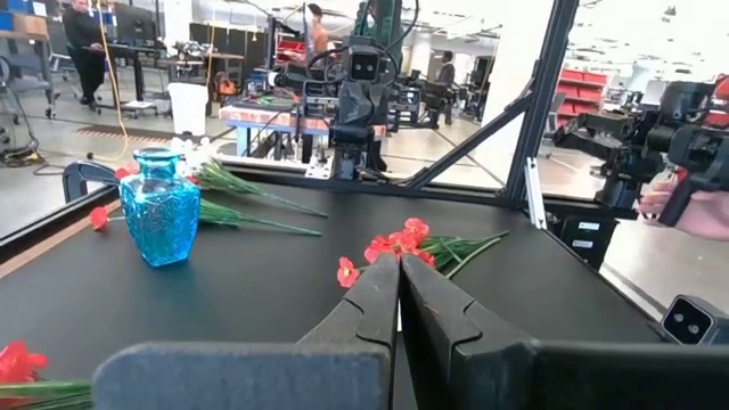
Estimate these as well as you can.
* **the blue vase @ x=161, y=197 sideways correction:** Left 9 inches.
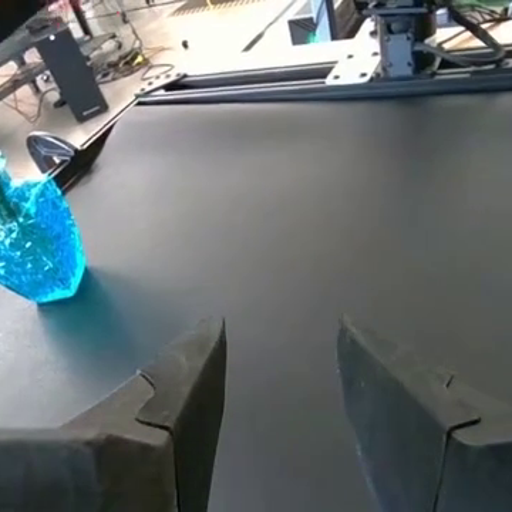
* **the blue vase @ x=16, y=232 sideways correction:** Left 7 inches.
